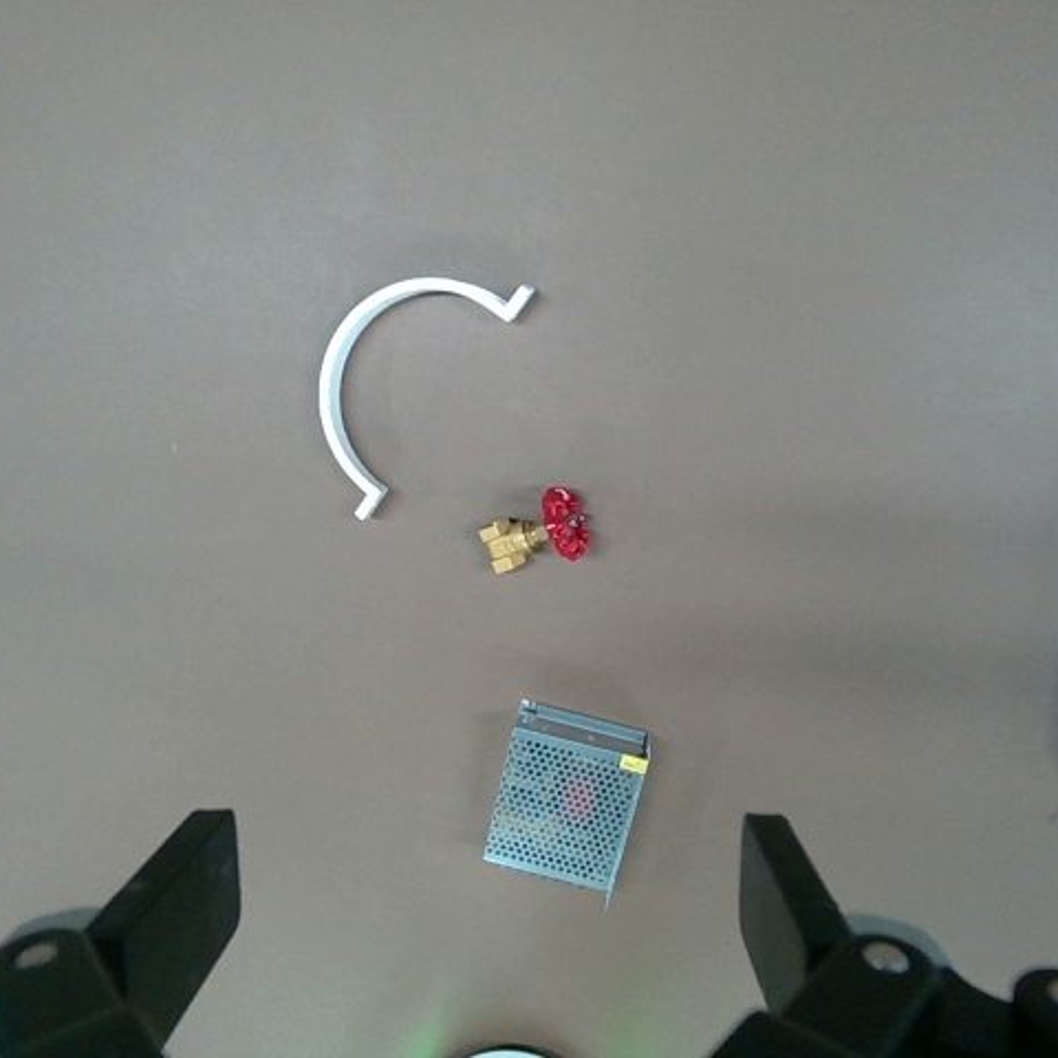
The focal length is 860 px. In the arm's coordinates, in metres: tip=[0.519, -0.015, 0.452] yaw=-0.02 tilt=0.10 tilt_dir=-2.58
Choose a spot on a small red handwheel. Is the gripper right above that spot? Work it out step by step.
Small red handwheel: pixel (563, 508)
Spot straight below the gripper: (582, 538)
Offset right in the image ≈ -0.013 m
Offset up in the image ≈ 0.022 m
Image right, in the arm's axes = (cos(yaw), sin(yaw)) = (cos(-0.02), sin(-0.02)) = (1.000, -0.020)
Image up, in the arm's axes = (-sin(yaw), cos(yaw)) = (0.020, 1.000)
Move = offset right × image right + offset up × image up = -0.013 × (1.000, -0.020) + 0.022 × (0.020, 1.000) = (-0.013, 0.022) m
Goal = tip + move = (0.519, -0.015) + (-0.013, 0.022) = (0.506, 0.007) m
Length of the move = √((-0.013)² + 0.022²) = 0.026 m
Lined up (within 0.02 m)? 0.026 ≥ 0.02, so no
